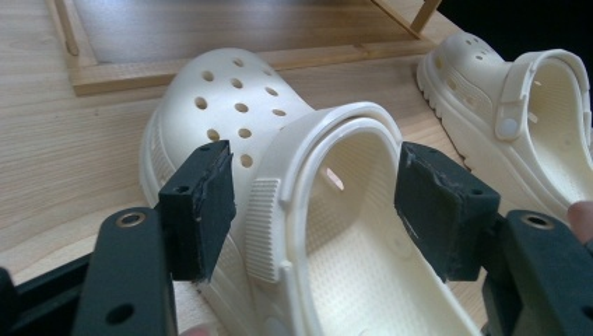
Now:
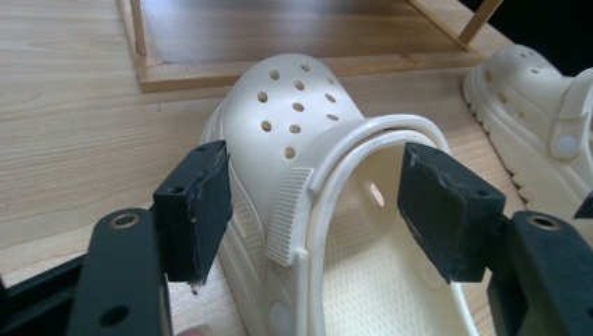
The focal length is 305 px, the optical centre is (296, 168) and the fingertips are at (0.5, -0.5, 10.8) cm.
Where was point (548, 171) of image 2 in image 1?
[495, 153]
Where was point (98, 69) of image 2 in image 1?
[22, 71]
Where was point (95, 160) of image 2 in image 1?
[21, 174]
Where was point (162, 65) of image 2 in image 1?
[99, 65]
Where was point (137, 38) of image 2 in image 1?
[67, 36]
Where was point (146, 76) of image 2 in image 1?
[79, 77]
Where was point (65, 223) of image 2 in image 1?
out of view
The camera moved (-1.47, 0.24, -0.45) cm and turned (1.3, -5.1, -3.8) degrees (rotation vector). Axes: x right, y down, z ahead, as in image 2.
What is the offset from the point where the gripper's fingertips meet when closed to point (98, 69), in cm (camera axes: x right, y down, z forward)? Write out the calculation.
Same point in image 1: (22, 71)
Lens distortion: small
Corrected for the turn = (22, 71) rotated by (-1.3, 5.1, 3.8) degrees = (75, 69)
Parallax in x = 75 − 98 = -23 px
Pixels from centre = 75 − 296 = -221 px
Depth = (focal length × move right − pixels from centre × move ahead) ÷ parallax = (305 × (-1.47) − (-221) × (-0.45)) ÷ (-23) = (-448.35 − 99.45) ÷ (-23) = -547.8 ÷ (-23) = 23.8 cm
Right of the camera ≈ -15.6 cm
Down from the camera ≈ -7.8 cm
From the fingertips = (right, down, depth) − fingertips = (-15.6, -7.8, 23.8) − (0.5, -0.5, 10.8) = (-16.1, -7.3, 13.0) cm
Between the fingers? no
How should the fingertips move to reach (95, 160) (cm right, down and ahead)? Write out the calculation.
Same point in image 1: (21, 174)
Lens distortion: small
Corrected for the turn = (21, 174) rotated by (-1.3, 5.1, 3.8) degrees = (67, 164)
Parallax in x = 67 − 95 = -28 px
Pixels from centre = 67 − 296 = -229 px
Depth = (focal length × move right − pixels from centre × move ahead) ÷ parallax = (305 × (-1.47) − (-229) × (-0.45)) ÷ (-28) = (-448.35 − 103.05) ÷ (-28) = -551.4 ÷ (-28) = 19.7 cm
Right of the camera = (x − centre x) × depth ÷ focal length = (95 − 296) × 19.7 ÷ 305 = -13.0 cm
Down from the camera = (y − centre y) × depth ÷ focal length = (160 − 168) × 19.7 ÷ 305 = -0.5 cm
From the fingertips = (right, down, depth) − fingertips = (-13.0, -0.5, 19.7) − (0.5, -0.5, 10.8) = (-13.5, 0.0, 8.9) cm
Between the fingers? no
